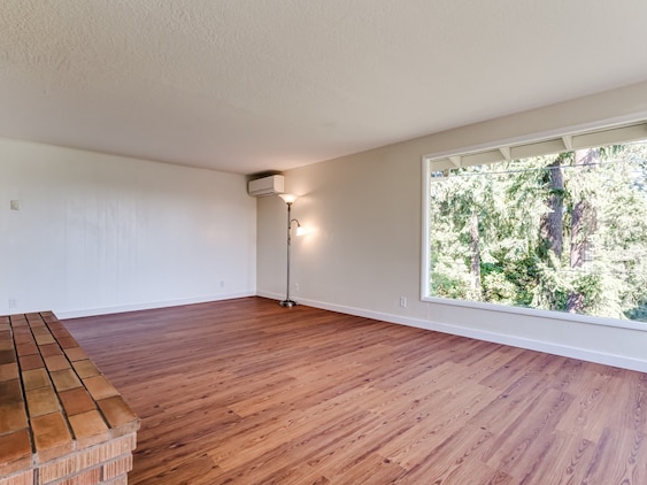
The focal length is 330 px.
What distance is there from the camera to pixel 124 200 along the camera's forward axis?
4873 mm

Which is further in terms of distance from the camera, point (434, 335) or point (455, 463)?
point (434, 335)

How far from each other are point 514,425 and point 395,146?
11.2 feet

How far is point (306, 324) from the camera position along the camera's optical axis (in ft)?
14.3

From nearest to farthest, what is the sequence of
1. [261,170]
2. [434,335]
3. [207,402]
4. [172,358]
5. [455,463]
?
[455,463] < [207,402] < [172,358] < [434,335] < [261,170]

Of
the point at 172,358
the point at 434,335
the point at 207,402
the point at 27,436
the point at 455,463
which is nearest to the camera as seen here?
the point at 27,436

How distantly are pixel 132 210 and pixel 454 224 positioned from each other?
4.59m

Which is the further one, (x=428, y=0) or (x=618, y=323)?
(x=618, y=323)

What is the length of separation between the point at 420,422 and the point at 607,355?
216 centimetres

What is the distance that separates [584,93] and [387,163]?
2.09 m

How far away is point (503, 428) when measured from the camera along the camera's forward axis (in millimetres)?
1998

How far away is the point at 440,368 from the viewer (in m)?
2.91

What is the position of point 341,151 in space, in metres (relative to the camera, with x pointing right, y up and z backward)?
(0.26, 1.32, -4.83)

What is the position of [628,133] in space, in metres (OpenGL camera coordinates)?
(2.67, 0.96, -3.07)

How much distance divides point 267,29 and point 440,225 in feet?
9.98

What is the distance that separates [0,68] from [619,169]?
5177mm

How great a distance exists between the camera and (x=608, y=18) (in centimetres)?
203

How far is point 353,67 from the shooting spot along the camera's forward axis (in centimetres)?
249

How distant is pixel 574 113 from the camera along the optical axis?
10.4ft

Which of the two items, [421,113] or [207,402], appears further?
[421,113]

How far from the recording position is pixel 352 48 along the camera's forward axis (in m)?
2.25

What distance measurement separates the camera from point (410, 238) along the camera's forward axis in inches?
168

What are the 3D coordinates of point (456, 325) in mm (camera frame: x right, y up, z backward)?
(1537, -967, -3945)
